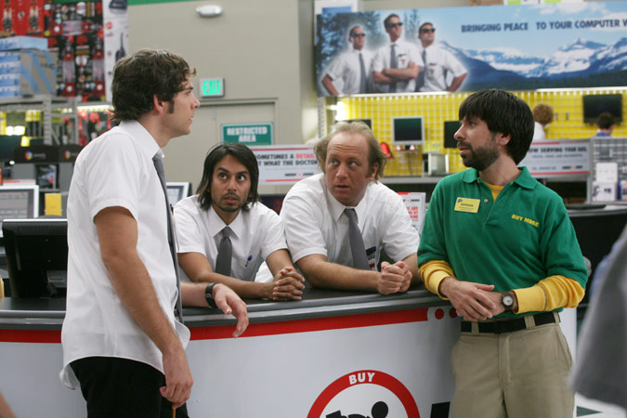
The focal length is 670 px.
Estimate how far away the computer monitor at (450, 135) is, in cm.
937.5
